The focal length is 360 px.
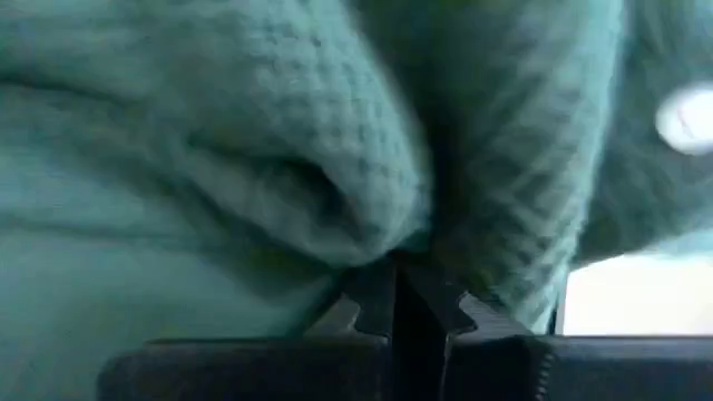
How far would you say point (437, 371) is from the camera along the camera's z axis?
0.211ft

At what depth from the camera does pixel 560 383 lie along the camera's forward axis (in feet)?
0.113

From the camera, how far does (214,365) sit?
0.033 meters

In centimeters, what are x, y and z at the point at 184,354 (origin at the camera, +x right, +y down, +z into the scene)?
(-1.6, 1.4, 3.3)

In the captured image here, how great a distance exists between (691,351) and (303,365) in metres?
0.037

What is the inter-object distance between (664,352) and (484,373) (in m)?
0.020

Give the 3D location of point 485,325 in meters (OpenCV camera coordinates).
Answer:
(0.021, 0.021, 0.061)

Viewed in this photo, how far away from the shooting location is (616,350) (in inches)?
1.33

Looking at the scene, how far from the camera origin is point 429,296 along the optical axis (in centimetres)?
7.2

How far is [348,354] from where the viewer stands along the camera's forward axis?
1.32 inches

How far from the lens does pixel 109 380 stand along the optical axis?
3.4 cm

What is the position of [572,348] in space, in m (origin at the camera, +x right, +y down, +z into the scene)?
(0.020, 0.014, 0.034)

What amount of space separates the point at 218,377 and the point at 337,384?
11 millimetres

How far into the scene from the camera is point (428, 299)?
72mm

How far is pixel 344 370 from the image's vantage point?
3.4 centimetres
